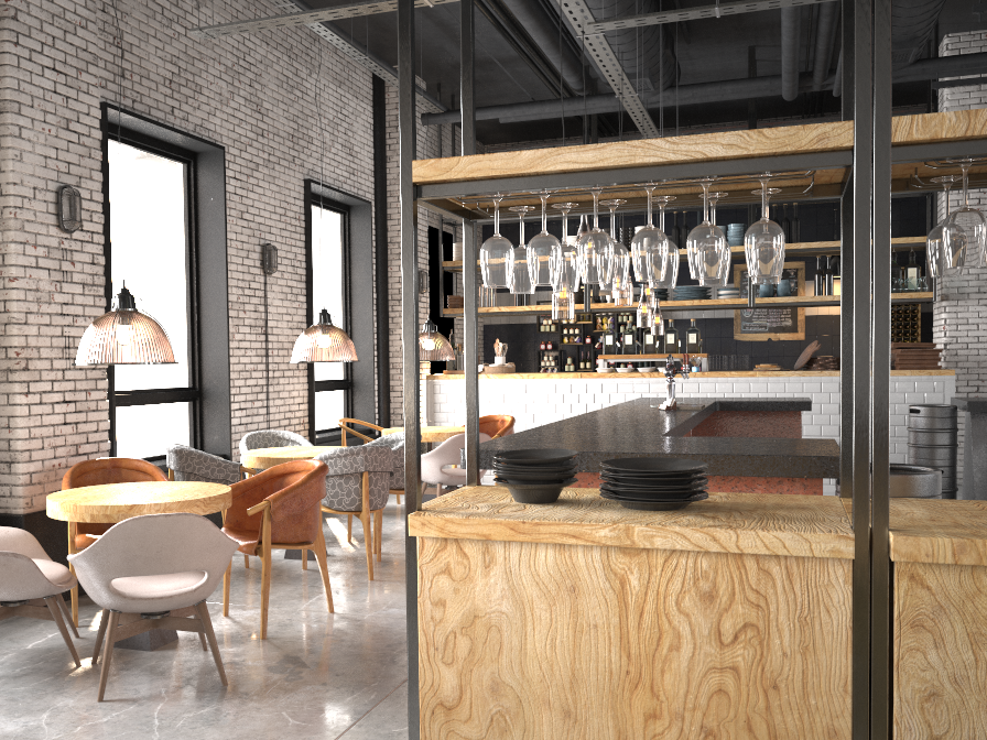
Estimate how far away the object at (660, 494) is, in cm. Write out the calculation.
Edge pixels: (600, 491), (707, 496)
True size ≈ 30.9 cm
Apparent size = √((707 - 600)² + (496 - 491)²) = 107 px
Focal length ≈ 980 px
Depth = focal length · true size / apparent size = 980 · 30.9 / 107 = 283.0 cm
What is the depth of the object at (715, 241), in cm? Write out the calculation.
Edge pixels: (709, 193), (716, 287)
True size ≈ 28.0 cm
Apparent size = √((716 - 709)² + (287 - 193)²) = 94 px
Depth = focal length · true size / apparent size = 980 · 28.0 / 94 = 291.9 cm
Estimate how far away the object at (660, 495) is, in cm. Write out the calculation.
Edge pixels: (600, 493), (708, 496)
True size ≈ 31.1 cm
Apparent size = √((708 - 600)² + (496 - 493)²) = 108 px
Depth = focal length · true size / apparent size = 980 · 31.1 / 108 = 282.2 cm
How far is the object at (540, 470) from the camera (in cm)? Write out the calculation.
Edge pixels: (494, 470), (577, 470)
True size ≈ 25.1 cm
Apparent size = 577 - 494 = 83 px
Depth = focal length · true size / apparent size = 980 · 25.1 / 83 = 296.4 cm
